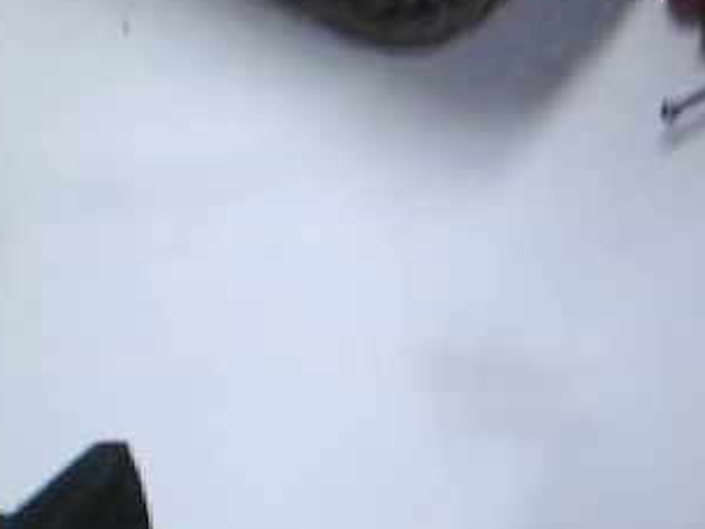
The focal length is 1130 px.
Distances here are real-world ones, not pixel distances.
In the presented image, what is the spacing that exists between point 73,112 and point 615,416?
0.687 feet

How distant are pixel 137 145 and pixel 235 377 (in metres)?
0.085

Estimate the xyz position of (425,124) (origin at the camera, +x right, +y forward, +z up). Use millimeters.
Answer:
(25, 383, 47)

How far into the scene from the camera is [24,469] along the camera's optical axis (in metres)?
0.395

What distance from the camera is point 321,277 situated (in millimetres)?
386

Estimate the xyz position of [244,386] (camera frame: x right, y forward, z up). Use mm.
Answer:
(-36, 388, -41)

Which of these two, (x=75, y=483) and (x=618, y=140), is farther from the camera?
(x=618, y=140)

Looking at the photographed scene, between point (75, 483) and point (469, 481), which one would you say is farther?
point (469, 481)

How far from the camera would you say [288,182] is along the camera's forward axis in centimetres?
38.8

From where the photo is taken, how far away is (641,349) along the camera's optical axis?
374 millimetres

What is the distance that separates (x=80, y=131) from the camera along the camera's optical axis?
1.299 ft

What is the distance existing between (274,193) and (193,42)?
0.189 feet

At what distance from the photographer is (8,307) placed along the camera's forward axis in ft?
1.303

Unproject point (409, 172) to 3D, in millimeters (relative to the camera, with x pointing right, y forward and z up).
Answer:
(19, 384, 31)

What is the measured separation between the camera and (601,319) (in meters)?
0.376

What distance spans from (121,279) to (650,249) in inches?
7.02

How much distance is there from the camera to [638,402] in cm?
37.4

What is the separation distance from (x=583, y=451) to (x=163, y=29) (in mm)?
200

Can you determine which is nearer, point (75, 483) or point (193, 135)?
point (75, 483)

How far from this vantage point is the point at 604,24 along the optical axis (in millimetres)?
378

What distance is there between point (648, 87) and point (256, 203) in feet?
0.451
